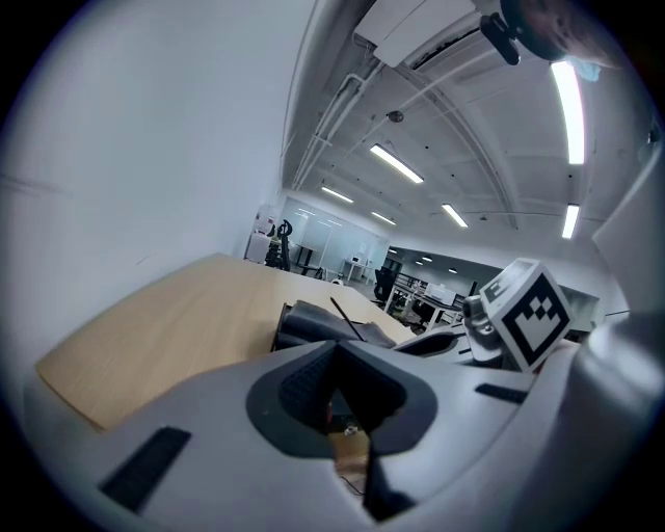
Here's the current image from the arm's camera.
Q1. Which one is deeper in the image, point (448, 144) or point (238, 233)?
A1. point (448, 144)

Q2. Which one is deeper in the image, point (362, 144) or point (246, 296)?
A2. point (362, 144)

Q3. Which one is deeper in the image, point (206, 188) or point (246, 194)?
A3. point (246, 194)

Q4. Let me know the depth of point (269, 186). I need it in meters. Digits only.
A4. 2.26

